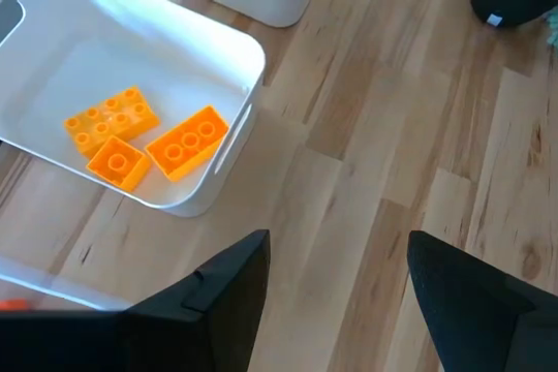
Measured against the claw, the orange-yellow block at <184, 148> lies left.
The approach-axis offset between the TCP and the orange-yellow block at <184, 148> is 6.7 inches.
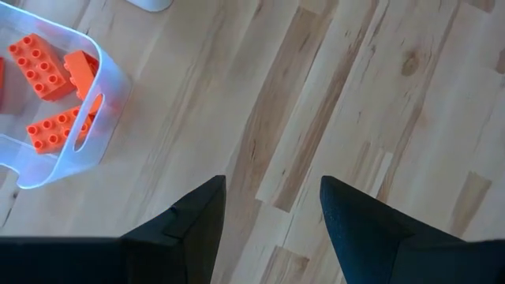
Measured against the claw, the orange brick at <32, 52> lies left.
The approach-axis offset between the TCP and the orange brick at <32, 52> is 7.0 inches.
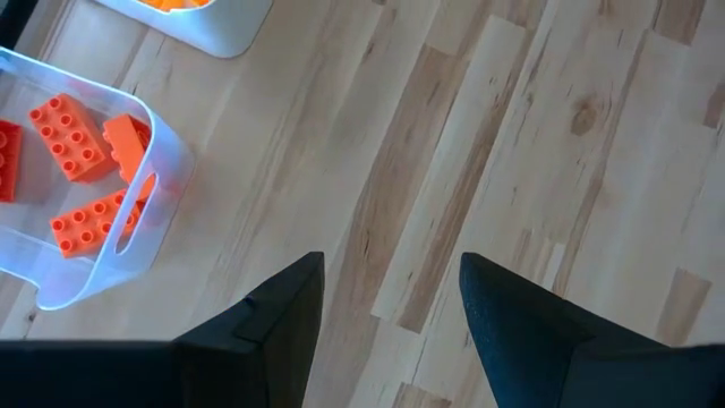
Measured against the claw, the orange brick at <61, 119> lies left.
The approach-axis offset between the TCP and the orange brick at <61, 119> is 7.2 inches.
